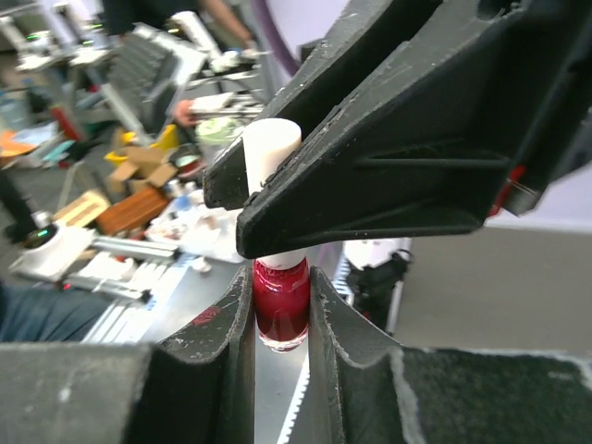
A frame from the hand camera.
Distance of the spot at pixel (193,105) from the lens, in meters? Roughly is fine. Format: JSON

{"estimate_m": 1.36}

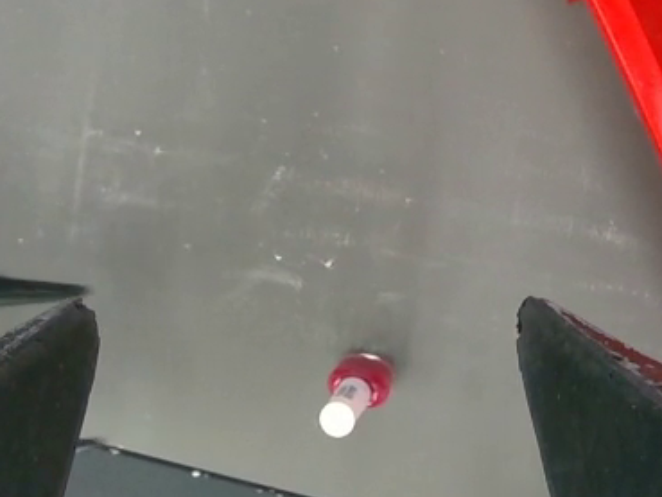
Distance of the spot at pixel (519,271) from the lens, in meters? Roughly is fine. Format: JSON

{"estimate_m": 0.38}

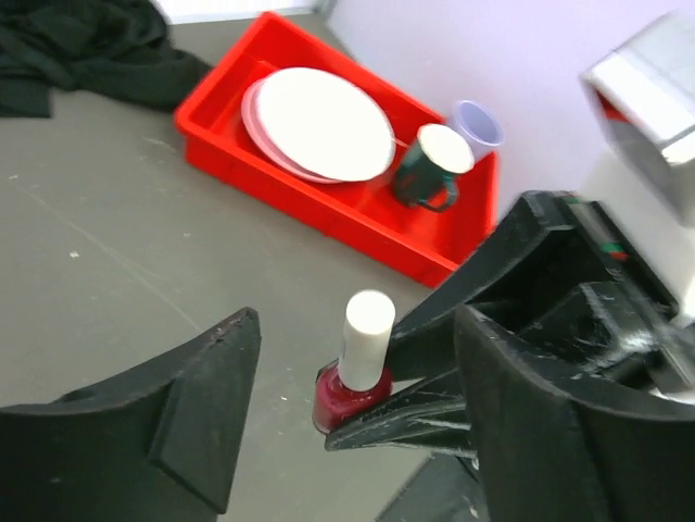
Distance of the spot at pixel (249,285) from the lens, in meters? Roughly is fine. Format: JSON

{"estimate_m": 0.50}

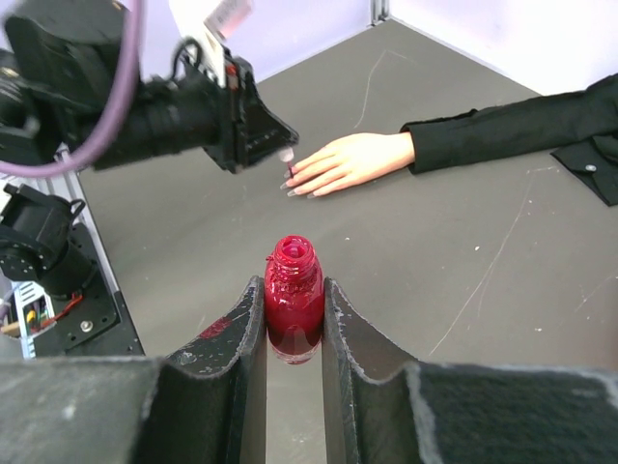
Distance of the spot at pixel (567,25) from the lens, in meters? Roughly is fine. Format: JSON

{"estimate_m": 0.56}

